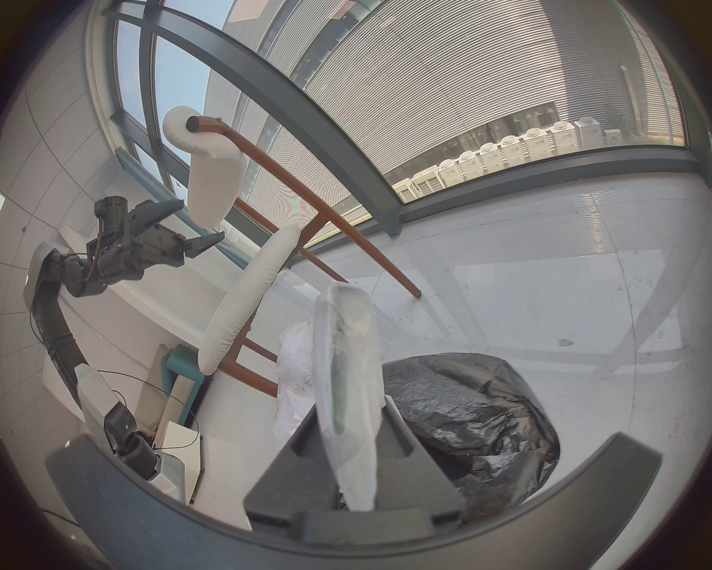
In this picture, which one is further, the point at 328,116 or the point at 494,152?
the point at 328,116

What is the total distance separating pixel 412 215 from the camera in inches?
34.03

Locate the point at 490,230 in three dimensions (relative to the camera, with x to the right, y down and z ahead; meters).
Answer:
(0.438, -0.183, 0.537)

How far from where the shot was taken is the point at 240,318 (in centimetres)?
26.7

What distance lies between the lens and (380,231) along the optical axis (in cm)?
106.1

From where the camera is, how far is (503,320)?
38.1cm

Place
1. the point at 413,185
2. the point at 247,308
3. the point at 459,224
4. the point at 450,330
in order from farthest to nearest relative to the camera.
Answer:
the point at 413,185
the point at 459,224
the point at 450,330
the point at 247,308

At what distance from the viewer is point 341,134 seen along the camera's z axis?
26.66 inches

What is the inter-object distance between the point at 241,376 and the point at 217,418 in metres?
1.54

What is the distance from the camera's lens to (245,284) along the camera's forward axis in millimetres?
282

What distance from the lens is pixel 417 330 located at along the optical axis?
1.772 ft

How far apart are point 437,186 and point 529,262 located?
0.55m

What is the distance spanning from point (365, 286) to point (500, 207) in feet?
2.03

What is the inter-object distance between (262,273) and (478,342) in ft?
1.56

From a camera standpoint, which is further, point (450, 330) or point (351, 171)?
point (351, 171)

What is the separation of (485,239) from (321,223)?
50.6cm

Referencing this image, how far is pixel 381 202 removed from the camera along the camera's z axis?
31.98 inches

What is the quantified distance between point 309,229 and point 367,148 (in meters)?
0.61

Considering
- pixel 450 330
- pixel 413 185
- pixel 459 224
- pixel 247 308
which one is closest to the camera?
pixel 247 308

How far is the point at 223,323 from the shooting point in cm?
25.7

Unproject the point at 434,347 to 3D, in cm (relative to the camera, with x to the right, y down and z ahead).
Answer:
(20.6, 15.8, 47.2)

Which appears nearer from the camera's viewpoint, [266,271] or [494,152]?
[266,271]

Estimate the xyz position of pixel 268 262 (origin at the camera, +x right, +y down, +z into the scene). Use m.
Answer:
(-0.146, -0.040, 0.304)
